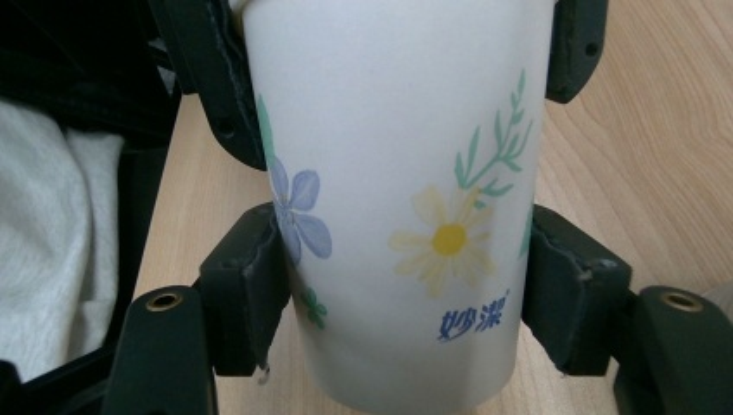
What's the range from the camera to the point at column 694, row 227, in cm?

16 centimeters or so.

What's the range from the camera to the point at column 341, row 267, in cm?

6 centimeters or so.

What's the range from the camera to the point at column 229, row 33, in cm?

7 centimeters or so.

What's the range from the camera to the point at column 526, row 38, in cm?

5 centimeters or so.

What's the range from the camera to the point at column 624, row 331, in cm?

6 centimeters or so.

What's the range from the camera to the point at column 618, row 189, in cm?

18 centimeters or so.

